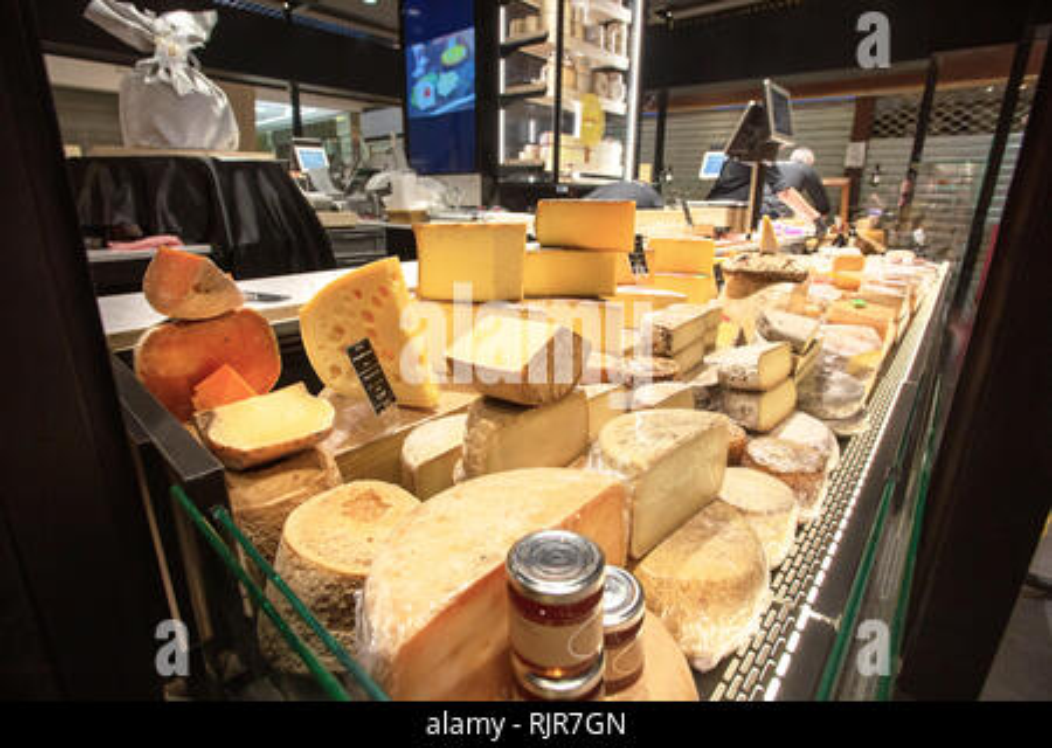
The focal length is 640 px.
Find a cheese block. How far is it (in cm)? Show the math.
Location: (471, 578)
Opposite edges: (372, 676), (590, 471)
Apparent size = sqrt((590 - 372)^2 + (676 - 471)^2) = 299 px
True size ≈ 21.8 cm
Depth = focal length * true size / apparent size = 640 * 21.8 / 299 = 46.7 cm
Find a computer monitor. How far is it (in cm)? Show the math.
Location: (779, 113)
Opposite edges: (770, 80), (784, 143)
Apparent size = sqrt((784 - 770)^2 + (143 - 80)^2) = 65 px
True size ≈ 22.0 cm
Depth = focal length * true size / apparent size = 640 * 22.0 / 65 = 216.6 cm
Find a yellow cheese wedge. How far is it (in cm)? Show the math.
Location: (375, 323)
Opposite edges: (328, 286), (431, 405)
Apparent size = sqrt((431 - 328)^2 + (405 - 286)^2) = 157 px
True size ≈ 21.2 cm
Depth = focal length * true size / apparent size = 640 * 21.2 / 157 = 86.4 cm
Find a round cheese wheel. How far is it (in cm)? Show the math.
Location: (330, 562)
Opposite edges: (277, 667), (375, 482)
Apparent size = sqrt((375 - 277)^2 + (667 - 482)^2) = 209 px
True size ≈ 19.0 cm
Depth = focal length * true size / apparent size = 640 * 19.0 / 209 = 58.2 cm
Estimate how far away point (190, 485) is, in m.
0.48
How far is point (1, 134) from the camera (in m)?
0.41
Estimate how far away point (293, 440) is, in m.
0.69
